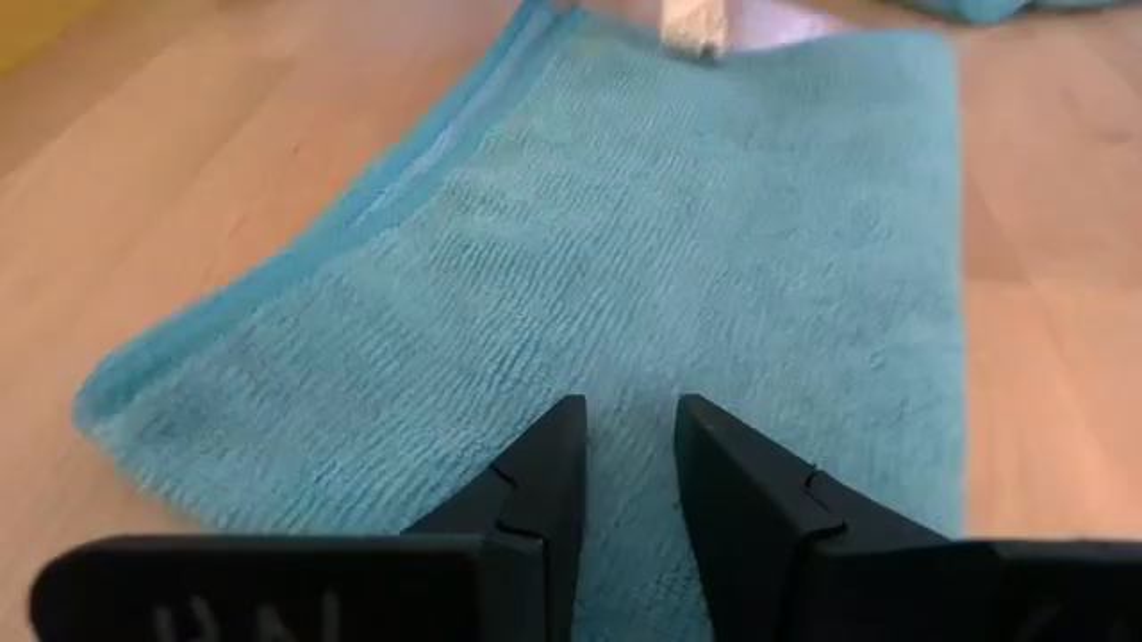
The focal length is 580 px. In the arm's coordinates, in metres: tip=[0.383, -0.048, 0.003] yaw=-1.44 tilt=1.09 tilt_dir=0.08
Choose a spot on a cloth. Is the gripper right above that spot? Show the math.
Cloth: at (625, 428)
Going straight down, the gripper lands at: (625, 439)
Gap right in the image ≈ 0.000 m
Gap up in the image ≈ 0.003 m
Image right, in the arm's axes = (cos(yaw), sin(yaw)) = (cos(-1.44), sin(-1.44)) = (0.130, -0.991)
Image up, in the arm's axes = (-sin(yaw), cos(yaw)) = (0.991, 0.130)
Move = gap right × image right + gap up × image up = 0.000 × (0.130, -0.991) + 0.003 × (0.991, 0.130) = (0.003, 0.000) m
New position = tip + move = (0.383, -0.048) + (0.003, 0.000) = (0.386, -0.048) m
Distance to move = √(0.003² + 0.000²) = 0.003 m
Lined up (within 0.02 m)? 0.003 < 0.02, so yes
